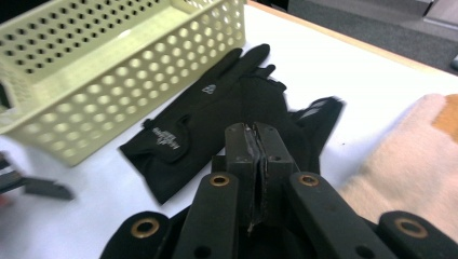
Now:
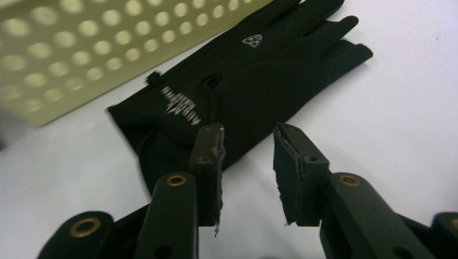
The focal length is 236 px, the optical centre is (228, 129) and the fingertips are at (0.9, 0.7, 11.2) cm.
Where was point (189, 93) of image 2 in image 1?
[171, 129]
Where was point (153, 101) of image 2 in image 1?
[148, 138]
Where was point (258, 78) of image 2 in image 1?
[213, 114]
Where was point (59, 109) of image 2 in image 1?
[85, 153]
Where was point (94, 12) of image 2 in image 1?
[107, 89]
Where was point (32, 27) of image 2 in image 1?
[73, 105]
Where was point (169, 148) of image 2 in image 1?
[161, 166]
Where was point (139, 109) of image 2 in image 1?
[140, 145]
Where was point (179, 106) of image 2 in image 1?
[165, 139]
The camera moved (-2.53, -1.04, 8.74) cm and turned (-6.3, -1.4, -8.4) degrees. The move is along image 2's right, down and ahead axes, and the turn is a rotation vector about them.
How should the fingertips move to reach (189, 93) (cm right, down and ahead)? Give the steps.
In image 1: (171, 129)
Lens distortion: small
Without the rotation = (171, 129) rotated by (6.3, 1.4, 8.4) degrees = (179, 95)
Shift in x = 179 − 189 = -10 px
Pixels from centre = 179 − 228 = -49 px
Depth = (focal length × move right − pixels from centre × move ahead) ÷ shift = (236 × (-2.53) − (-49) × 8.74) ÷ (-10) = (-597.08 − (-428.26)) ÷ (-10) = -168.82 ÷ (-10) = 16.9 cm
Right of the camera = (x − centre x) × depth ÷ focal length = (189 − 228) × 16.9 ÷ 236 = -2.8 cm
Down from the camera = (y − centre y) × depth ÷ focal length = (93 − 129) × 16.9 ÷ 236 = -2.6 cm
From the fingertips = (right, down, depth) − fingertips = (-2.8, -2.6, 16.9) − (0.9, 0.7, 11.2) = (-3.7, -3.3, 5.7) cm
Between the fingers? no
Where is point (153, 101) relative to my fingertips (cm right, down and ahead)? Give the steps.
In image 1: (148, 138)
Lens distortion: small
Without the rotation = (148, 138) rotated by (6.3, 1.4, 8.4) degrees = (155, 101)
Shift in x = 155 − 153 = 2 px, too small to triangulate
Estimated depth ≈ 16.3 cm
Right of the camera = (x − centre x) × depth ÷ focal length = (153 − 228) × 16.3 ÷ 236 = -5.2 cm
Down from the camera = (y − centre y) × depth ÷ focal length = (101 − 129) × 16.3 ÷ 236 = -1.9 cm
From the fingertips = (right, down, depth) − fingertips = (-5.2, -1.9, 16.3) − (0.9, 0.7, 11.2) = (-6.1, -2.6, 5.1) cm
Between the fingers? no
